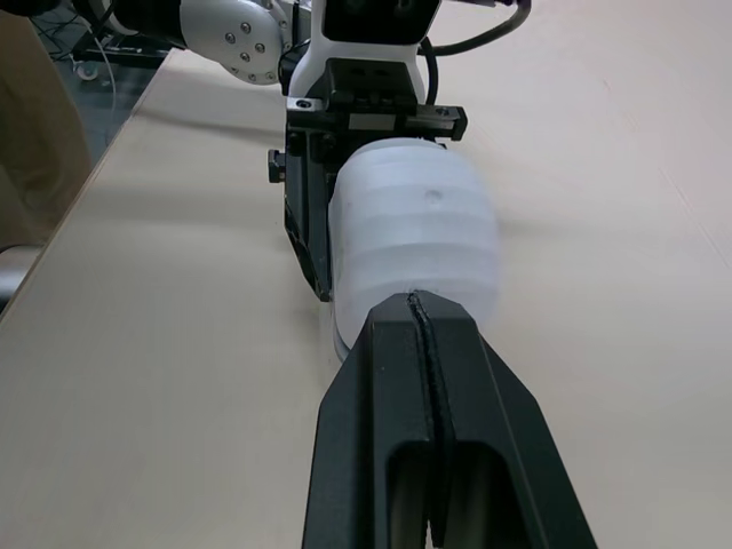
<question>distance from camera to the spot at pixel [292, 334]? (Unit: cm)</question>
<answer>20.1</answer>
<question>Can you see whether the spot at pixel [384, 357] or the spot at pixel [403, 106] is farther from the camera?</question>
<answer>spot at pixel [403, 106]</answer>
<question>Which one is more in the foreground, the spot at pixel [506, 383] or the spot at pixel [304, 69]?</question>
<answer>spot at pixel [506, 383]</answer>
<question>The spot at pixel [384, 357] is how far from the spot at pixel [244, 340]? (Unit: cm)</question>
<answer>14.2</answer>
